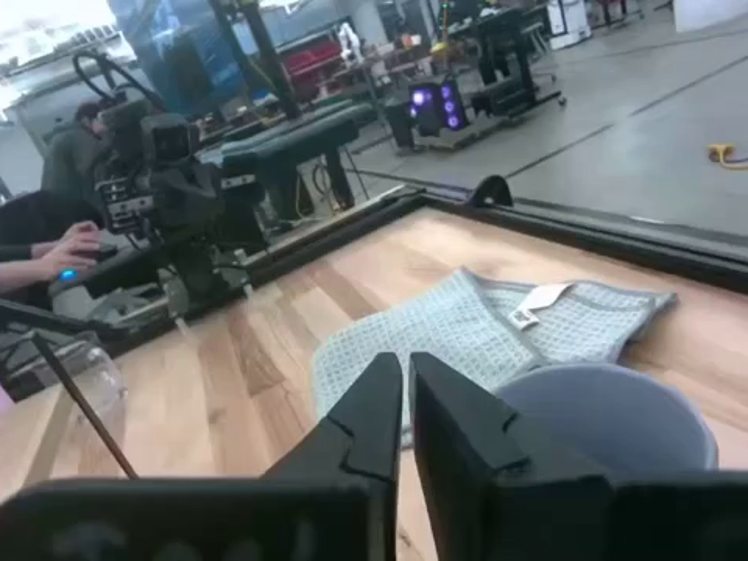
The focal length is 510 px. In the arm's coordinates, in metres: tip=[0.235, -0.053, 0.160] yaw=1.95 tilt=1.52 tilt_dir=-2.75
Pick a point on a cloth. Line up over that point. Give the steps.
Cloth: at (451, 324)
Where the gripper would land: below the image
Gap right in the image ~ 0.026 m
Gap up in the image ~ 0.290 m
Image right, in the arm's axes = (cos(yaw), sin(yaw)) = (cos(1.95), sin(1.95)) = (-0.370, 0.929)
Image up, in the arm's axes = (-sin(yaw), cos(yaw)) = (-0.929, -0.370)
Move = gap right * image right + gap up * image up = 0.026 * (-0.370, 0.929) + 0.290 * (-0.929, -0.370) = (-0.279, -0.083) m
Target = tip + move = (0.235, -0.053) + (-0.279, -0.083) = (-0.044, -0.136) m
Distance to move = sqrt((-0.279)**2 + (-0.083)**2) = 0.291 m
Lined up before the move (within 0.02 m)? 0.291 >= 0.02, so no
